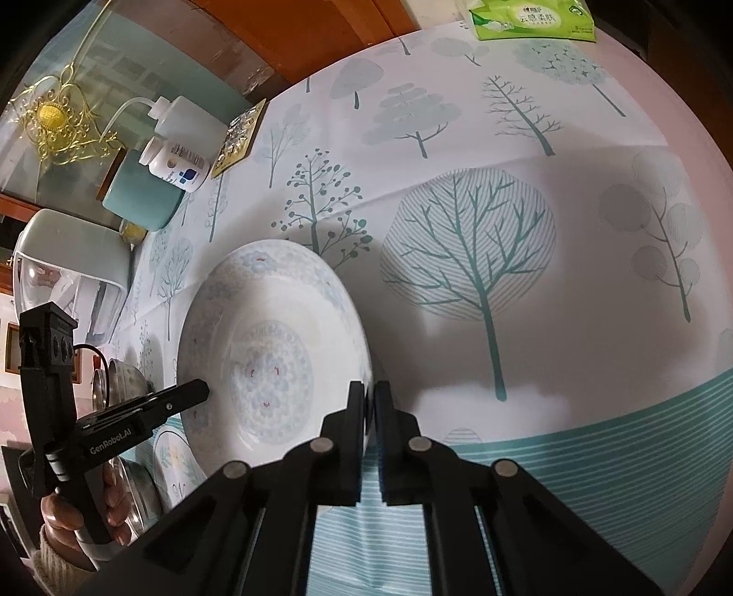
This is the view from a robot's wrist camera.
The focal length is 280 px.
1. Estimate how far from the lens the spot at pixel <405, 130> is.
Its depth is about 0.166 m.
2. Estimate how far from the lens the spot at pixel <440, 260> is.
Its depth is about 0.141 m.
3. Estimate how far from the lens the spot at pixel <597, 364> is.
Its depth is about 0.097 m.
4. Estimate how far from the lens the spot at pixel <511, 155> is.
Its depth is about 0.130 m.
5. Estimate how far from the lens the spot at pixel <155, 173> is.
Its depth is about 0.250 m.
6. Estimate how far from the lens the spot at pixel <352, 406> is.
Its depth is about 0.097 m.
